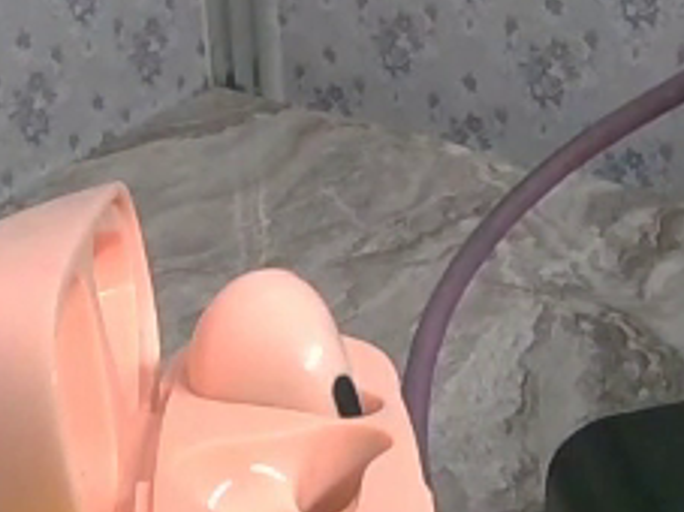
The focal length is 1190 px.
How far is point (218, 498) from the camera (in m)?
0.081
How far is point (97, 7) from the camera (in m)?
0.799
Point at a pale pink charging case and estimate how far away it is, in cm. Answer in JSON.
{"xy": [46, 429], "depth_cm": 7.0}
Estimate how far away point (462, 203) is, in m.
0.697
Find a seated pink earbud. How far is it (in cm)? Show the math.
Pixel: (266, 344)
Endpoints: (198, 328), (344, 347)
Size in the image = sqrt((344 - 198)^2 + (347 - 328)^2) = 147 px
True size: about 1.2 cm
Distance = focal length * true size / size in the image = 1190 * 1.2 / 147 = 9.7 cm
